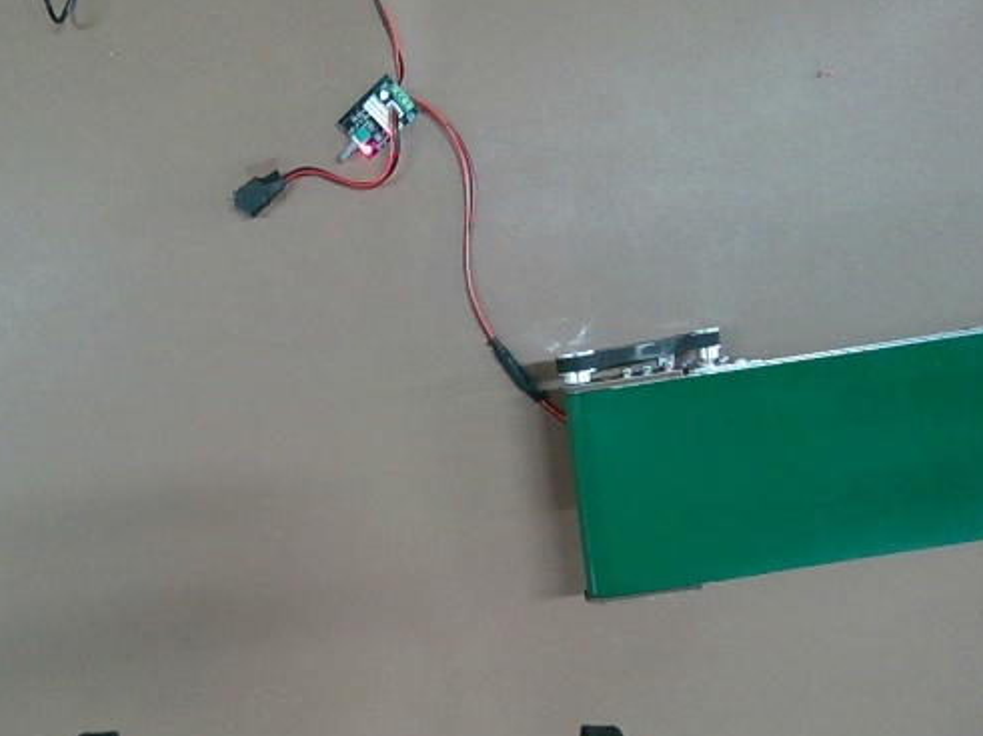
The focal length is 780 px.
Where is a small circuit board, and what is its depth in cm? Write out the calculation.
Pixel: (365, 125)
Edge pixels: (338, 157), (403, 92)
Size in the image = sqrt((403 - 338)^2 + (157 - 92)^2) = 92 px
True size: about 6.5 cm
Depth = focal length * true size / size in the image = 780 * 6.5 / 92 = 55.1 cm
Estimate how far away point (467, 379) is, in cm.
59.7
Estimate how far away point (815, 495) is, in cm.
53.7
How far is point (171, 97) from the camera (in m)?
0.560
